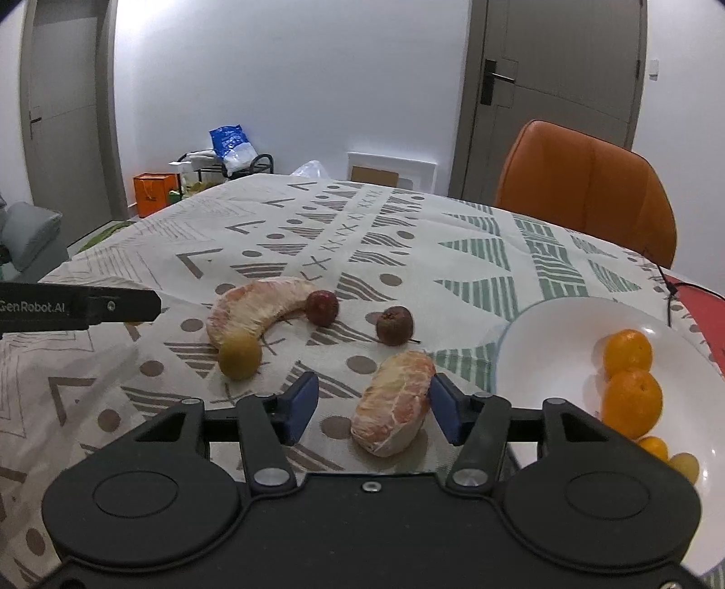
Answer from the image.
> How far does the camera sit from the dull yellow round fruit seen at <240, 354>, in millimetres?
about 178 millimetres
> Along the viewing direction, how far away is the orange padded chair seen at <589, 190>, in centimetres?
about 62.9 centimetres
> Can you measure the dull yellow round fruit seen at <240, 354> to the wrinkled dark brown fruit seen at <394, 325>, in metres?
about 0.095 metres
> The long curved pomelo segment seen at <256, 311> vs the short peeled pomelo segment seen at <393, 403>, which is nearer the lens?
the short peeled pomelo segment
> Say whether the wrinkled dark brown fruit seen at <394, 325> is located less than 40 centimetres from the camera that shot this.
yes
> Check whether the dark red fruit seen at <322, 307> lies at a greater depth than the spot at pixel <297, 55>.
no
